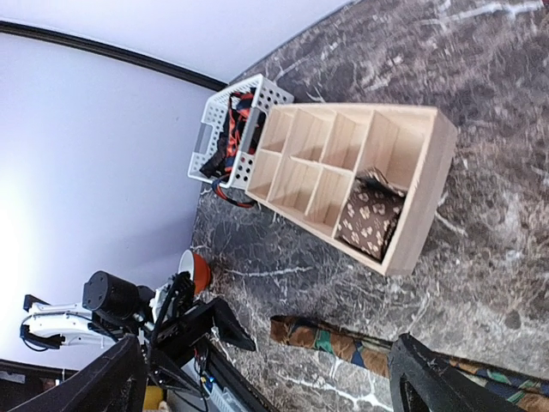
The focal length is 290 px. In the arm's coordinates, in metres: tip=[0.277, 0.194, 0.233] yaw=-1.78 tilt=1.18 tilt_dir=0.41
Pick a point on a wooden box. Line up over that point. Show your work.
Wooden box: at (389, 130)
Spot straight below the gripper: (468, 317)
Offset right in the picture ≈ -0.037 m
Offset up in the picture ≈ 0.210 m
Picture right, in the arm's axes = (cos(yaw), sin(yaw)) = (cos(-1.78), sin(-1.78)) = (-0.208, -0.978)
Picture up, in the arm's axes = (-sin(yaw), cos(yaw)) = (0.978, -0.208)
Move = offset right × picture right + offset up × picture up = -0.037 × (-0.208, -0.978) + 0.210 × (0.978, -0.208) = (0.213, -0.007) m
Target = tip + move = (0.277, 0.194) + (0.213, -0.007) = (0.490, 0.187) m
Length of the move = √(0.213² + (-0.007)²) = 0.213 m
Lined up to begin with (within 0.02 m)? 0.213 ≥ 0.02, so no
